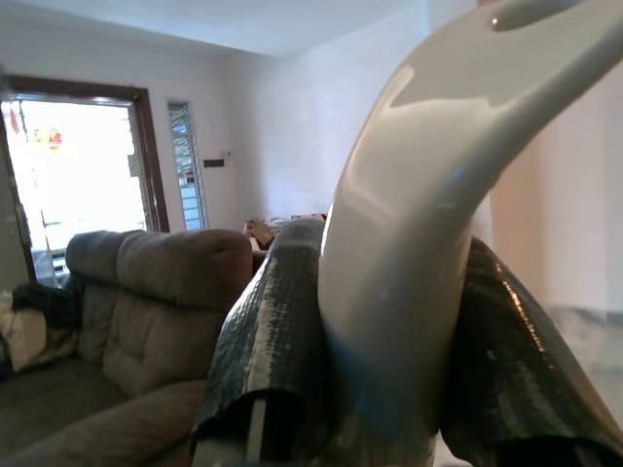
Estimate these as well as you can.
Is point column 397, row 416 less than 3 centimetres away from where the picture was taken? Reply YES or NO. NO
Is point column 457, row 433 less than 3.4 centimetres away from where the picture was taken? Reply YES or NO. NO
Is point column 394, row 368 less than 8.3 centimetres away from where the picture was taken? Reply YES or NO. YES
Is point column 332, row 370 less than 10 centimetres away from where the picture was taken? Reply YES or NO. YES
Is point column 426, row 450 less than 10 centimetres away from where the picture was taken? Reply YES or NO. YES
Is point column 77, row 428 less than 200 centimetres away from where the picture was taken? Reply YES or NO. YES
